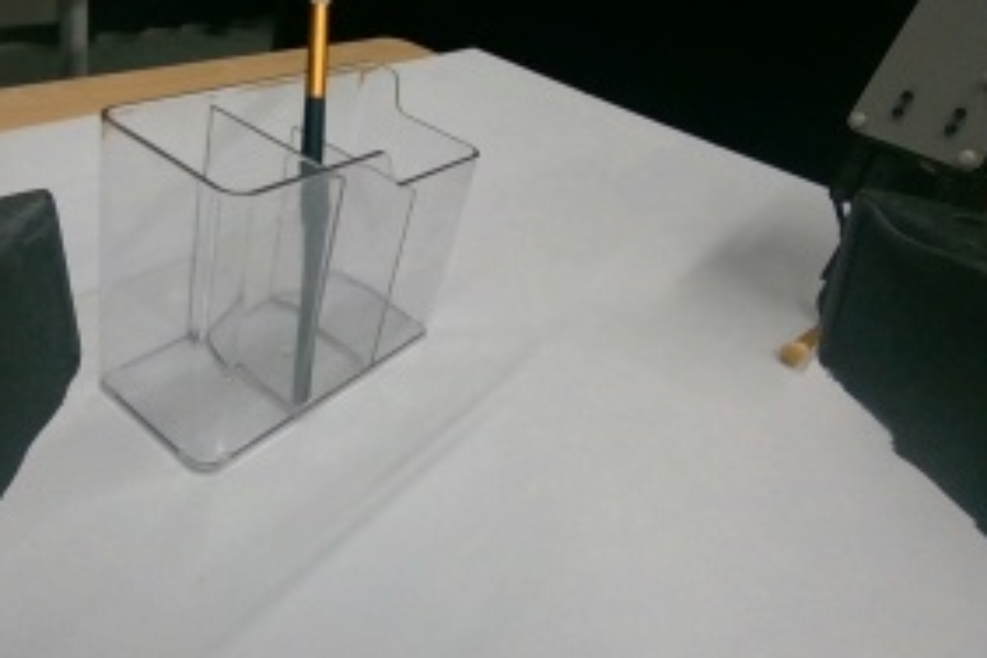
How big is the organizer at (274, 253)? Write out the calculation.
True size ~ 12.3 cm
Opposite edges: (290, 78), (290, 418)
Apparent size = 418 - 78 = 340 px
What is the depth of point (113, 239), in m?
0.23
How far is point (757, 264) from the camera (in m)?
0.47
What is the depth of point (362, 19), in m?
1.49
